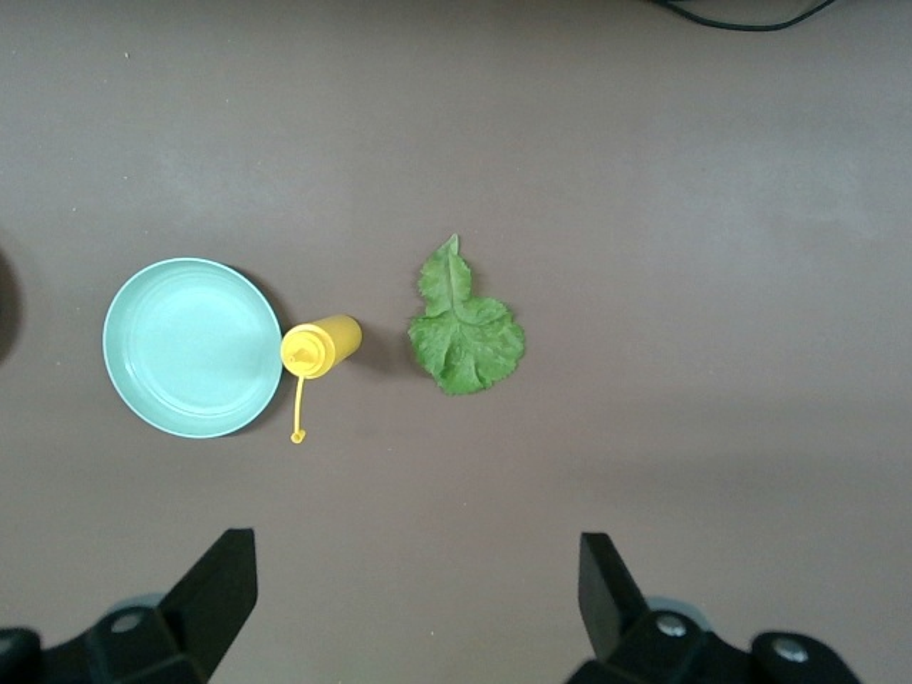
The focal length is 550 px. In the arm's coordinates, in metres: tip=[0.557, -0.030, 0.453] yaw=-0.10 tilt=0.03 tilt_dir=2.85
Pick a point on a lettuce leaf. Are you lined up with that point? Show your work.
Lettuce leaf: pixel (466, 338)
Going straight down, the gripper lands at: (457, 354)
Gap right in the image ≈ 0.009 m
Gap up in the image ≈ 0.018 m
Image right, in the arm's axes = (cos(yaw), sin(yaw)) = (cos(-0.10), sin(-0.10)) = (0.995, -0.100)
Image up, in the arm's axes = (-sin(yaw), cos(yaw)) = (0.100, 0.995)
Move = gap right * image right + gap up * image up = 0.009 * (0.995, -0.100) + 0.018 * (0.100, 0.995) = (0.011, 0.017) m
Goal = tip + move = (0.557, -0.030) + (0.011, 0.017) = (0.568, -0.013) m
Distance to move = sqrt(0.011^2 + 0.017^2) = 0.02025 m
Lined up (within 0.02 m)? 0.02025 >= 0.02, so no
